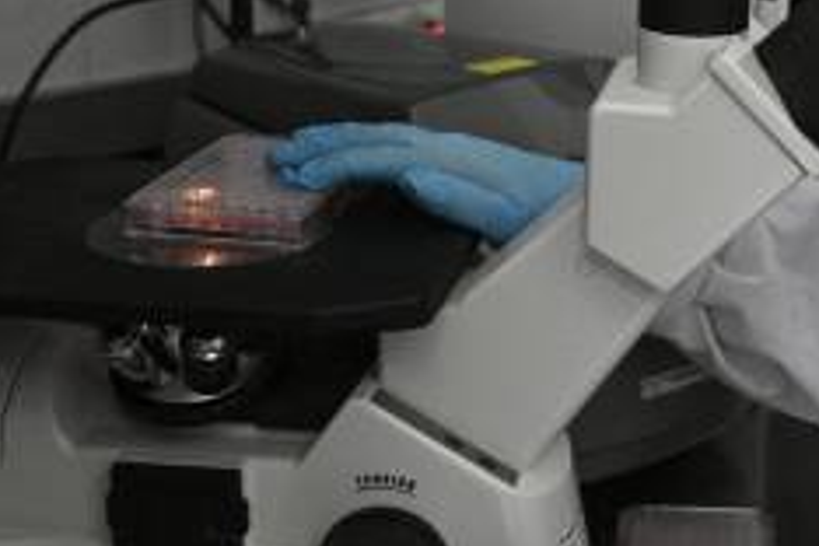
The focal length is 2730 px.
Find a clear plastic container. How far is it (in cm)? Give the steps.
Position in the image: (229, 201)
Endpoints: (127, 197), (337, 201)
Apparent size = sqrt((337 - 127)**2 + (201 - 197)**2) = 210 px
Real size ~ 8.9 cm
Depth = focal length * real size / apparent size = 2730 * 8.9 / 210 = 115.7 cm
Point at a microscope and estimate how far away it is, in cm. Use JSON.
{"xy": [229, 369], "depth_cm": 114.2}
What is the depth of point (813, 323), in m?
1.33
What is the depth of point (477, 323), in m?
1.11
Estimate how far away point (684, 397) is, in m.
1.34
